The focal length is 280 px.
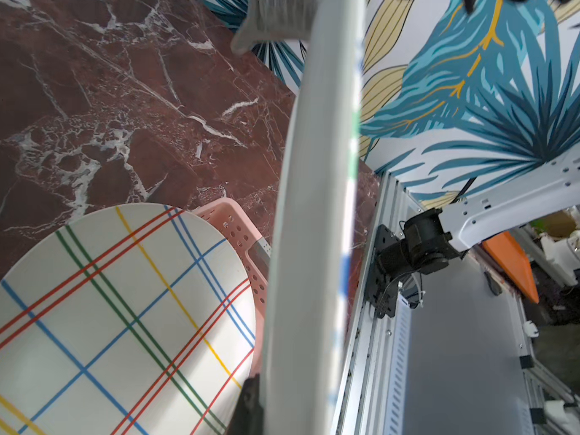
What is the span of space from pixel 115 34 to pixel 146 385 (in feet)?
1.69

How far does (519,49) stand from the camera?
22.95 inches

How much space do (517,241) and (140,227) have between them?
136.5 cm

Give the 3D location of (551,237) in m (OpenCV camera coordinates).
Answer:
(1.065, 0.079, 1.240)

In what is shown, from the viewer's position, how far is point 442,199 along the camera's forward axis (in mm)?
823

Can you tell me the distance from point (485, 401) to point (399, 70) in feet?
2.22

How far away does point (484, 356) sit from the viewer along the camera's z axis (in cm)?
66.4

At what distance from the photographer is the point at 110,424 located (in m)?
0.22

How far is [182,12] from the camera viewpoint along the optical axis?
60.7 centimetres

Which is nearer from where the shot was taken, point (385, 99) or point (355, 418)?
point (355, 418)

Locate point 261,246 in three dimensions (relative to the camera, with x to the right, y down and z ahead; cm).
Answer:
(-3.6, 3.4, 34.2)

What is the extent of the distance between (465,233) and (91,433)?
52.2 cm

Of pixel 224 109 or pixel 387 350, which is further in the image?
pixel 224 109

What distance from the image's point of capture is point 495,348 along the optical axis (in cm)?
70.6

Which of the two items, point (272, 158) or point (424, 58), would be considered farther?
point (424, 58)

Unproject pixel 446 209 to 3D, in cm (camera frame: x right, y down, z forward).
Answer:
(26.0, -1.2, 49.6)

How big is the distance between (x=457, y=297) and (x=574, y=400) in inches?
15.62

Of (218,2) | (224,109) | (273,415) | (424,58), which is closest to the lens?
(273,415)

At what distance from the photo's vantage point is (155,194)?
38.0 cm

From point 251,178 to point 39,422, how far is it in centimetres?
39.2

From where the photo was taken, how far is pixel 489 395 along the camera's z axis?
60.7cm

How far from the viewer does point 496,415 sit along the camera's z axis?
591 millimetres

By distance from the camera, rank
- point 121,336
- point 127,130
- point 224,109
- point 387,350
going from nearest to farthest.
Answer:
point 121,336 < point 127,130 < point 387,350 < point 224,109
